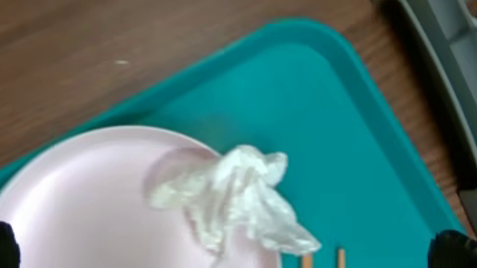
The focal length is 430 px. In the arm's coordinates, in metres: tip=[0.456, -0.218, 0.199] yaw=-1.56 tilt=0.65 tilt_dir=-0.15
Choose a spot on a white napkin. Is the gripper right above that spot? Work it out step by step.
White napkin: at (221, 187)
Where the gripper would land: (189, 199)
Offset right in the image ≈ 0.018 m
Offset up in the image ≈ 0.008 m
Image right, in the arm's axes = (cos(yaw), sin(yaw)) = (cos(-1.56), sin(-1.56)) = (0.011, -1.000)
Image up, in the arm's axes = (-sin(yaw), cos(yaw)) = (1.000, 0.011)
Move = offset right * image right + offset up * image up = 0.018 * (0.011, -1.000) + 0.008 * (1.000, 0.011) = (0.008, -0.018) m
Target = tip + move = (0.456, -0.218) + (0.008, -0.018) = (0.464, -0.236) m
Length of the move = sqrt(0.008^2 + (-0.018)^2) = 0.01970 m
Lined up (within 0.02 m)? 0.01970 < 0.02, so yes
